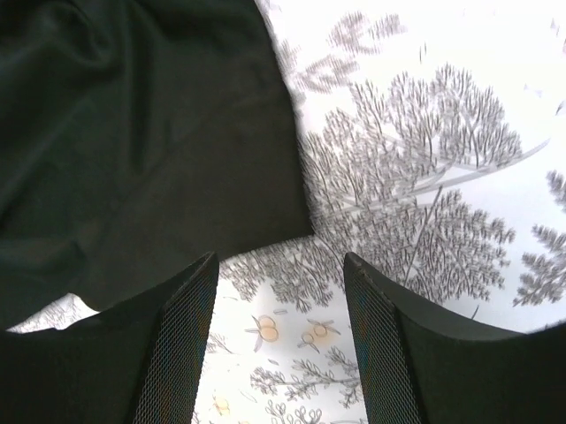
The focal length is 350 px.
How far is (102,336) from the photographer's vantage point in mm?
60

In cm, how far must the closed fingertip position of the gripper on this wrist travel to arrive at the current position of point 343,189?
4.3

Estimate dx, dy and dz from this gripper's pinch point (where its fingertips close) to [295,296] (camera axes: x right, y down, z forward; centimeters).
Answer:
(0.8, 2.2, 3.0)

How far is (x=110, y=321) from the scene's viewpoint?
76 mm

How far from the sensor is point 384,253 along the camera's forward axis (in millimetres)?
158

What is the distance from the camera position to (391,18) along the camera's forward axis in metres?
0.136

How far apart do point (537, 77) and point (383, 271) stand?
0.095 metres

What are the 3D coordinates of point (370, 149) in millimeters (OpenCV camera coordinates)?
(38, -29, 150)

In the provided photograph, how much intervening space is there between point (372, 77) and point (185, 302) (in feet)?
0.374

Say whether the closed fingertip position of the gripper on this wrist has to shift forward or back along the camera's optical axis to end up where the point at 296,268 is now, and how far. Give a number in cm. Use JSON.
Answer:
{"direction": "forward", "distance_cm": 2.7}

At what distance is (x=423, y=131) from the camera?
141 mm

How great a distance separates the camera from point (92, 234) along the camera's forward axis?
0.224 m

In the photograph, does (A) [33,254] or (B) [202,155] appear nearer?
(B) [202,155]

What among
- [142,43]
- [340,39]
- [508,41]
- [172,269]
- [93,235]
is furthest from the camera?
[93,235]

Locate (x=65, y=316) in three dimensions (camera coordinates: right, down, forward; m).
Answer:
(-0.162, 0.075, 0.256)

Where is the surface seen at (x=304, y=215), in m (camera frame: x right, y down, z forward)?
(0.010, 0.000, 0.168)

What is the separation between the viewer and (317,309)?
6.96 inches

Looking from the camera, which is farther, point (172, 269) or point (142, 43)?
point (172, 269)

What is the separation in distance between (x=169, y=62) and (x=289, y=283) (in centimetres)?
12.8

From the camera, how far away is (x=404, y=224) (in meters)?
0.152

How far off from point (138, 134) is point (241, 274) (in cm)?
9.6

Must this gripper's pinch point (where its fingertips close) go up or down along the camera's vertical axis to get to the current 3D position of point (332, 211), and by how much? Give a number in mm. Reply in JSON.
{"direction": "up", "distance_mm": 21}

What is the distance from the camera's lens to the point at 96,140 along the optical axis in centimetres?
20.3

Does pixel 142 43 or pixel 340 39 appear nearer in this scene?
pixel 340 39

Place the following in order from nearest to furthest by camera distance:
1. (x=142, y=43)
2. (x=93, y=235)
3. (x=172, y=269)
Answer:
(x=142, y=43)
(x=172, y=269)
(x=93, y=235)

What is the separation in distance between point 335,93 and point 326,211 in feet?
0.174

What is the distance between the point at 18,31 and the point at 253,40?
0.466 ft
